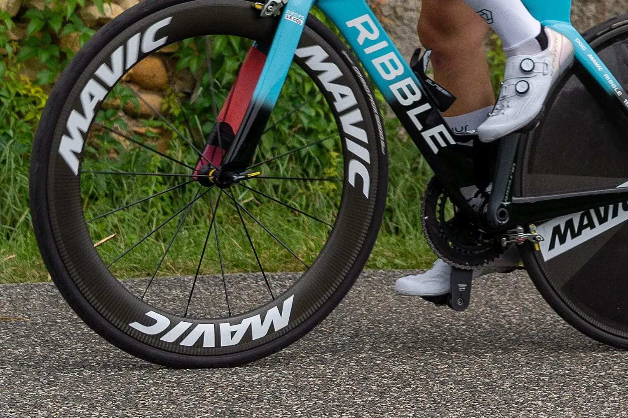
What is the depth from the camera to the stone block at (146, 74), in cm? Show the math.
Opposite edges: (124, 77), (168, 77)
True span across the view ≈ 17.8 cm
Apparent span = 168 − 124 = 44 px
Focal length ≈ 2070 px
Distance = focal length × true span ÷ apparent span = 2070 × 17.8 ÷ 44 = 837.4 cm
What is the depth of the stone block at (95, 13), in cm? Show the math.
Opposite edges: (79, 14), (111, 14)
True span across the view ≈ 12.8 cm
Apparent span = 111 − 79 = 32 px
Distance = focal length × true span ÷ apparent span = 2070 × 12.8 ÷ 32 = 828.0 cm
